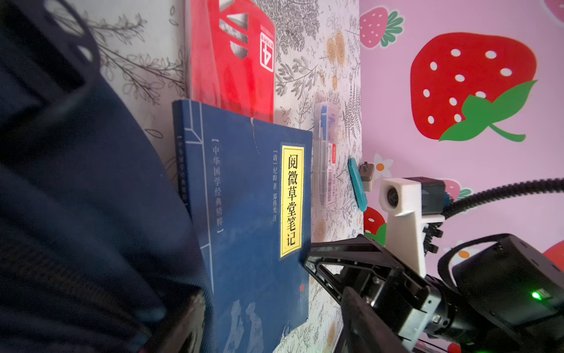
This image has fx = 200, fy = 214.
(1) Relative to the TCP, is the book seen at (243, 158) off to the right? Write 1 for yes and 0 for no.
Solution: 0
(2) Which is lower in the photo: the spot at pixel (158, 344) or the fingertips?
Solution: The spot at pixel (158, 344).
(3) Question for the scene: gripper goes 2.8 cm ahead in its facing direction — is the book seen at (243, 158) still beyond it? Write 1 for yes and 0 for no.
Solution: 1
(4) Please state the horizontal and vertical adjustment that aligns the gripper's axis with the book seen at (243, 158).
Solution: Left: 18 mm and up: 45 mm.
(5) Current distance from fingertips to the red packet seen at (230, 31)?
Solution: About 154 mm.
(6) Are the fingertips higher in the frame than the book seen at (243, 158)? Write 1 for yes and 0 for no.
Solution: 0.
